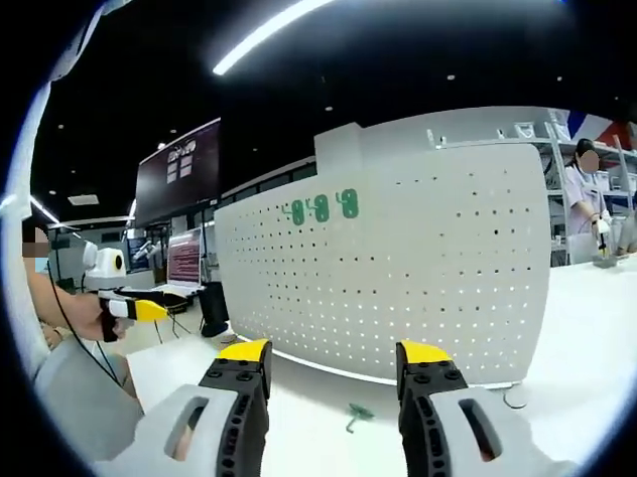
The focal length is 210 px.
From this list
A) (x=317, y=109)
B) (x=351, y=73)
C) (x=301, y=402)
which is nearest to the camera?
(x=301, y=402)

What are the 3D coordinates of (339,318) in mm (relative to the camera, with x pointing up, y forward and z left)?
(-137, 346, -35)

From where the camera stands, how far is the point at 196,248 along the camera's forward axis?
77.5cm

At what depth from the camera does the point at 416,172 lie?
0.257 meters

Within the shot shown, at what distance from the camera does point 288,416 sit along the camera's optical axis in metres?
0.246

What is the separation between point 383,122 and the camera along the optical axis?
2.703 metres

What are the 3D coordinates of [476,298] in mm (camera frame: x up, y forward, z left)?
(-80, 220, -210)

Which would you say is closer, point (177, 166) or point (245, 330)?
point (245, 330)

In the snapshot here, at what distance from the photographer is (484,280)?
0.701ft

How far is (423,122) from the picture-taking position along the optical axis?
2.331 meters

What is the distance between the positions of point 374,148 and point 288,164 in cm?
176.1

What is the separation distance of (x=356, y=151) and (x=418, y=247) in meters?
2.745

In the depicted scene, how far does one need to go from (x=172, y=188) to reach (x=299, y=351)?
2.588ft

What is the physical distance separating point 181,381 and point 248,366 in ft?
1.436

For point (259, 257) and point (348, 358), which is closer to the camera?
point (348, 358)

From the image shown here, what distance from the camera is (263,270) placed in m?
0.445

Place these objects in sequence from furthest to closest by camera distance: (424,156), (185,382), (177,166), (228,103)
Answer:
(228,103)
(177,166)
(185,382)
(424,156)

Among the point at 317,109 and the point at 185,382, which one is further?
the point at 317,109

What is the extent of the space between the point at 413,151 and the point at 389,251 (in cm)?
272.0

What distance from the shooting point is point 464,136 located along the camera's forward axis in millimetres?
2036

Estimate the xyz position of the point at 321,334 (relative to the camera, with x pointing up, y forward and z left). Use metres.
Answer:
(-0.180, 0.371, -0.003)

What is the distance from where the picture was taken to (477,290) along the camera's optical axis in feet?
0.721

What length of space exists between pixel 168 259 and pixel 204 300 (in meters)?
0.299
